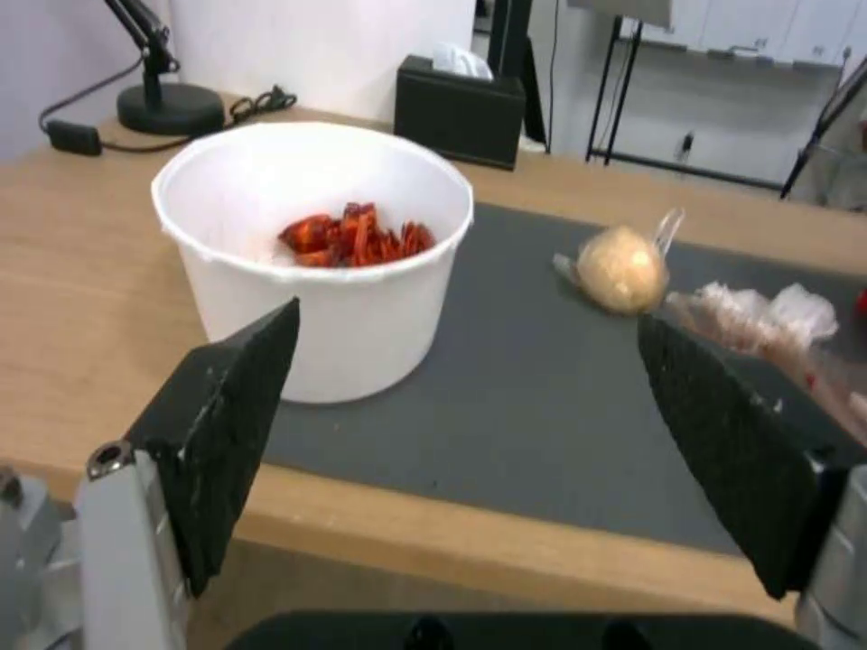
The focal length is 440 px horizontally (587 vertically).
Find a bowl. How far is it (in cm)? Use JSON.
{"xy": [248, 181], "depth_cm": 39.4}
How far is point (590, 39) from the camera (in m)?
2.721
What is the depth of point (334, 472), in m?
0.275
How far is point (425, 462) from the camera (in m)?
0.288
